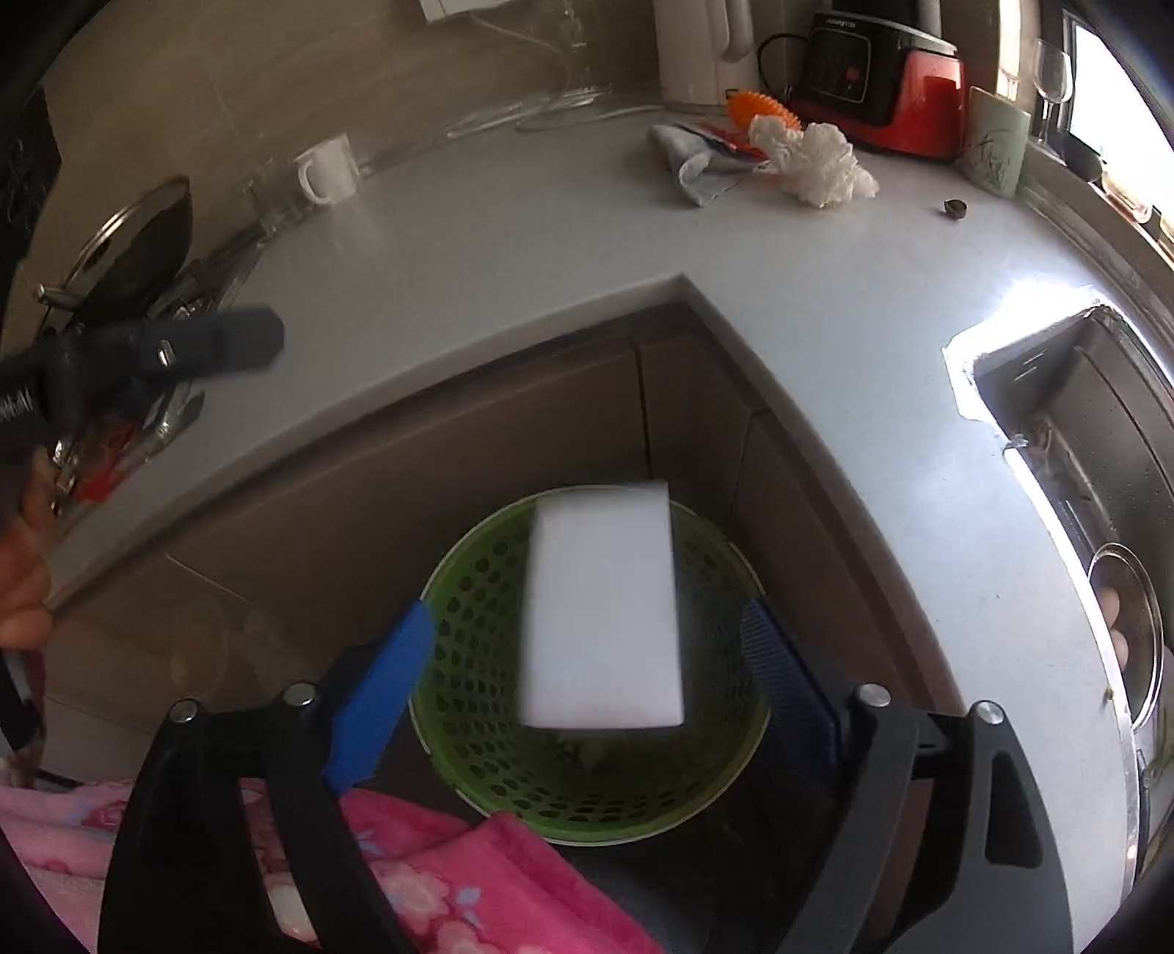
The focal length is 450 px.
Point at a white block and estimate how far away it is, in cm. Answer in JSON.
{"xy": [606, 610], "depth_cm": 18.8}
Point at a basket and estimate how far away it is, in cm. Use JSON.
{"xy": [470, 661], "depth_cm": 38.2}
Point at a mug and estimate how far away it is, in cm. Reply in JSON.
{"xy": [331, 169], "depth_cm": 44.8}
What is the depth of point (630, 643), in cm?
17.9
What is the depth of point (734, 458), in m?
0.301
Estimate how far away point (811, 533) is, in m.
0.221
